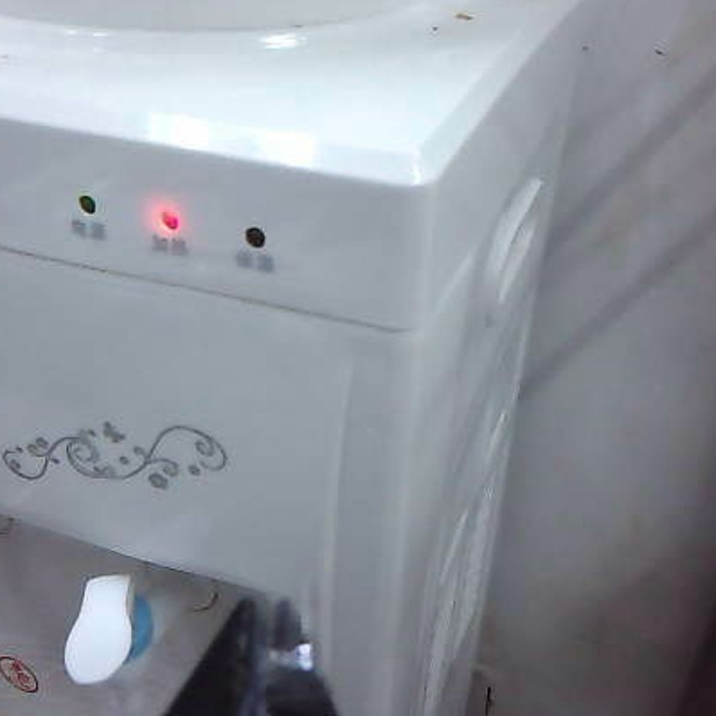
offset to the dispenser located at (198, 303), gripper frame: Left by 1.1 inches, then down by 1.4 inches, then forward by 4.6 inches.
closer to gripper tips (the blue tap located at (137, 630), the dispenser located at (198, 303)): The dispenser.
